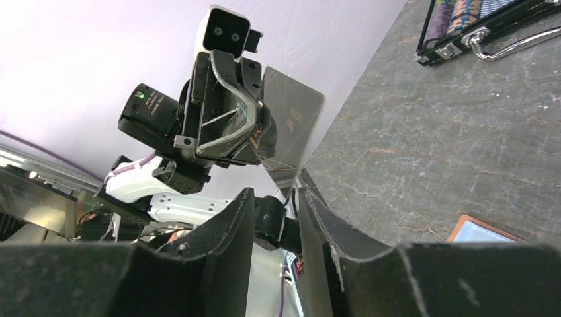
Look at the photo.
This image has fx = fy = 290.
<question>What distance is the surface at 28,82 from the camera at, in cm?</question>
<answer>68.1cm</answer>
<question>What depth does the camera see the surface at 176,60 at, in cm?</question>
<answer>70.8cm</answer>
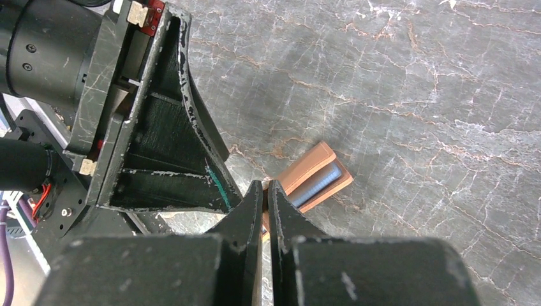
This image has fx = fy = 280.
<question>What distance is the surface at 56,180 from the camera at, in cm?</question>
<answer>34.6cm</answer>
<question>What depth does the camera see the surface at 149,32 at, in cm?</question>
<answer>12.7cm</answer>
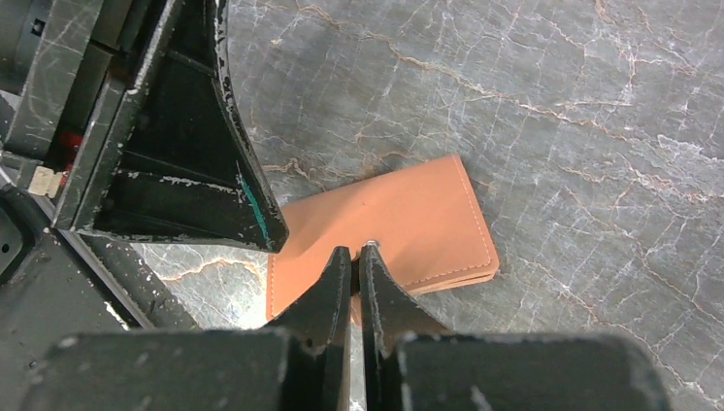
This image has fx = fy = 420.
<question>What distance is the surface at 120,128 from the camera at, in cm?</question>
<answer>11.9cm</answer>
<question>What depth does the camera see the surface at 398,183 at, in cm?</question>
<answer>19.7cm</answer>
